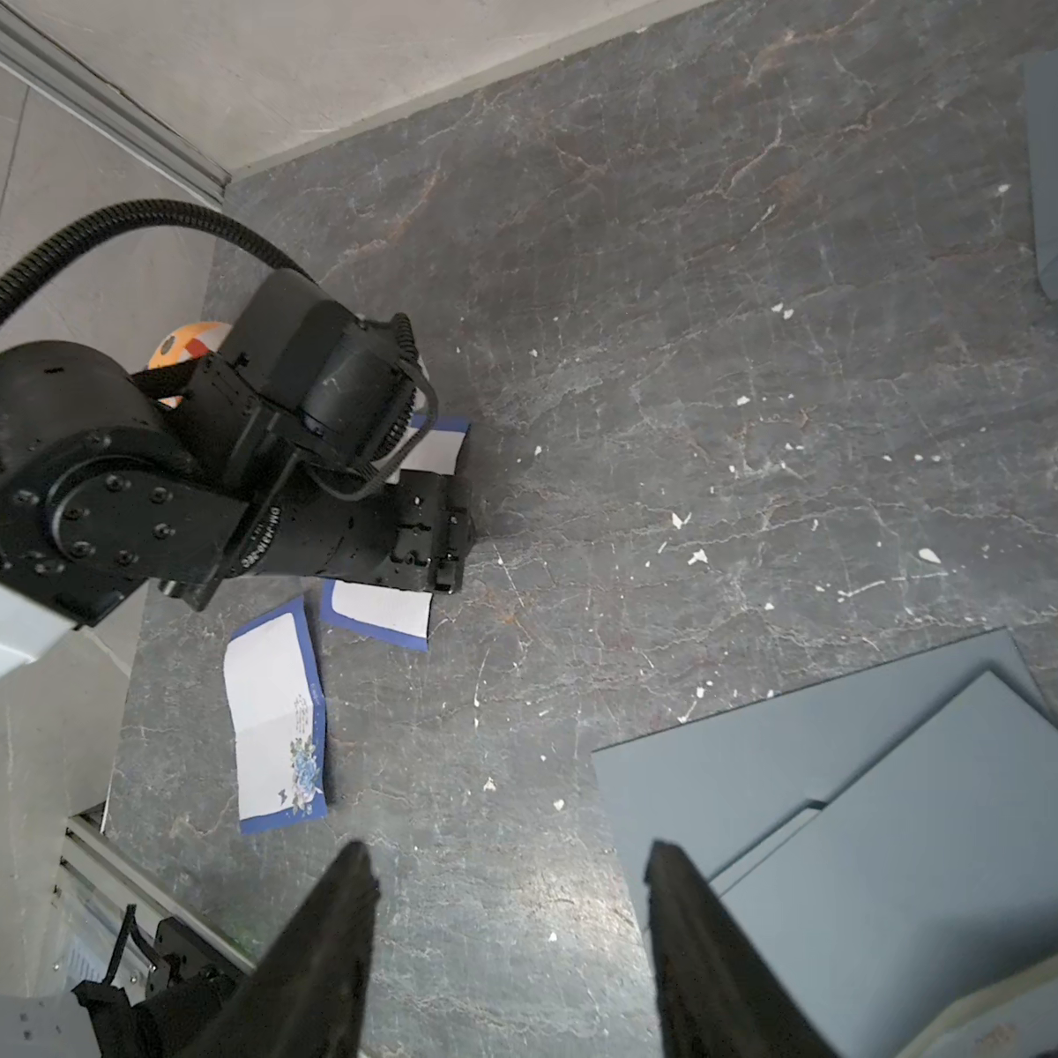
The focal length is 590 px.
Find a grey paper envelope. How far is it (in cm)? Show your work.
Pixel: (704, 784)
Opposite edges: (615, 842), (976, 635)
Apparent span = √((976 - 615)² + (842 - 635)²) = 416 px
Physical span ≈ 21.3 cm
Distance = focal length · physical span / apparent span = 590 · 21.3 / 416 = 30.2 cm
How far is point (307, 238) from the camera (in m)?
0.590
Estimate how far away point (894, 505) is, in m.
0.301
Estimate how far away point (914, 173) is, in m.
0.317
